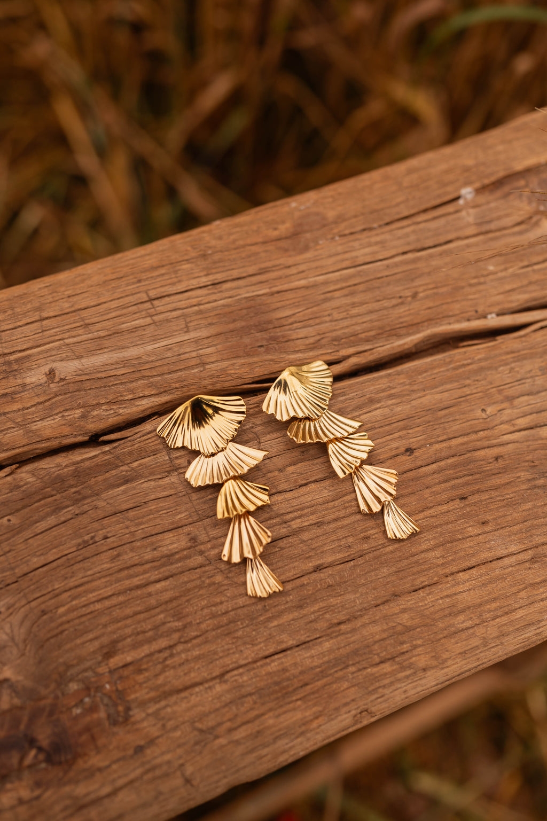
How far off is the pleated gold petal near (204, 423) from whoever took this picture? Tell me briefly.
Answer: In camera coordinates, the pleated gold petal near (204, 423) has a depth of 7.6 in.
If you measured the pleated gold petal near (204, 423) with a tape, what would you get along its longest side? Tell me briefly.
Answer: Taking its longest dimension, the pleated gold petal near (204, 423) measures about 1.0 in.
